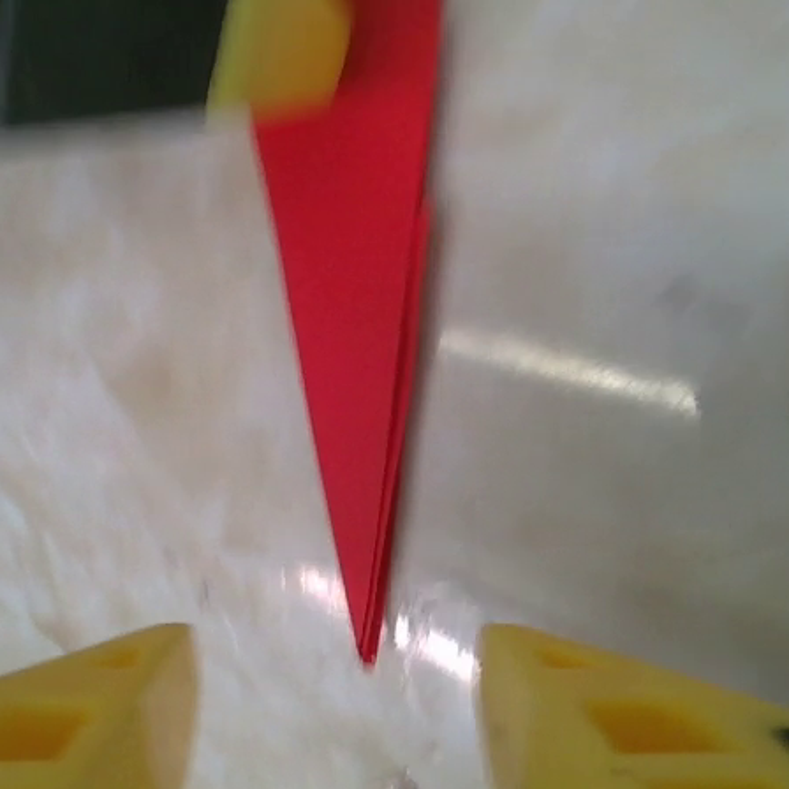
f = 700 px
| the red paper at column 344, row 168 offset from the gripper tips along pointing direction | 9 centimetres |
